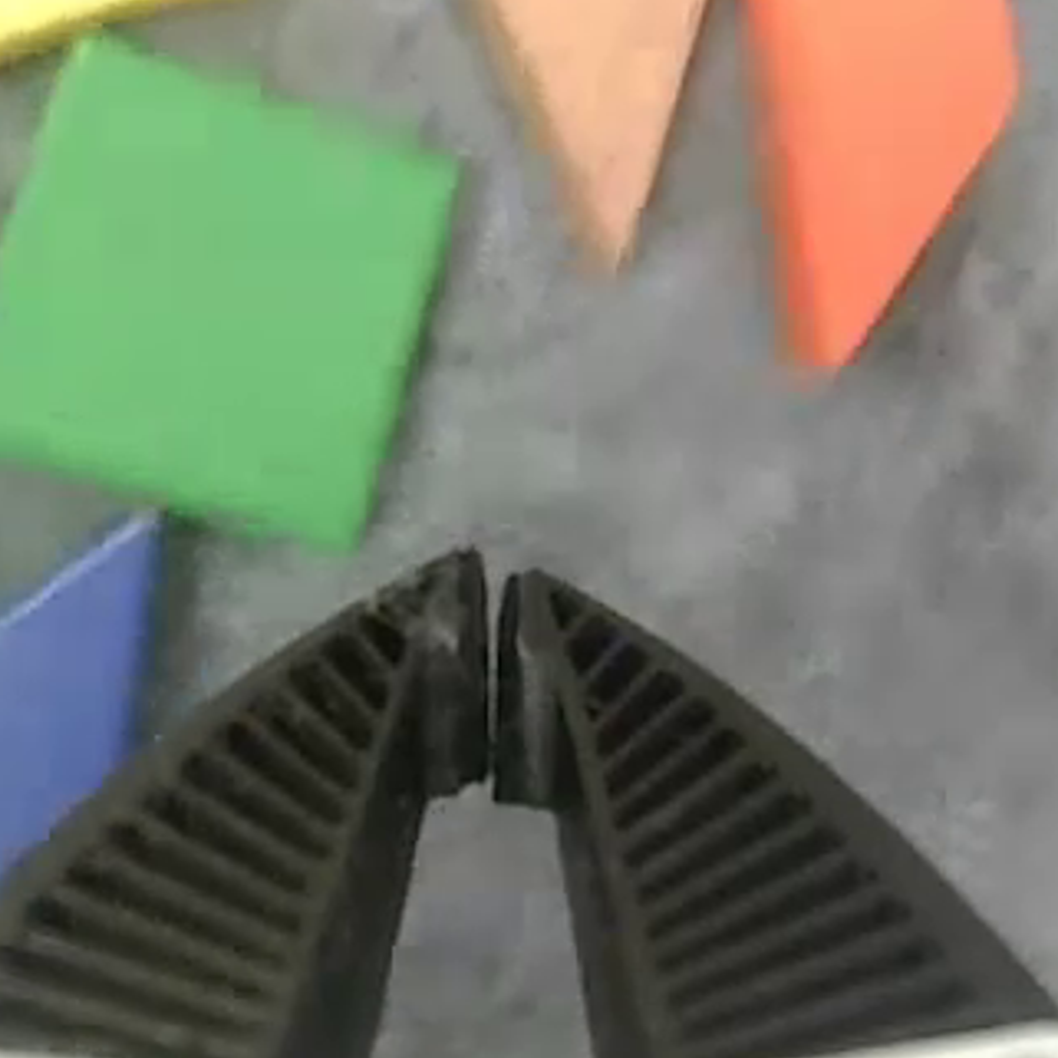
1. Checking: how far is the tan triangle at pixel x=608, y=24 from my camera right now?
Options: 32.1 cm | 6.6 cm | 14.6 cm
14.6 cm
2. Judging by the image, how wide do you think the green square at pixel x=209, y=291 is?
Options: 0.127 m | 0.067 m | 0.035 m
0.035 m
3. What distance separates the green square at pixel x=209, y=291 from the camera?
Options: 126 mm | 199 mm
126 mm
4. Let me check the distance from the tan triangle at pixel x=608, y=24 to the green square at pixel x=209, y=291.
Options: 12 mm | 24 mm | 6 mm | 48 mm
48 mm
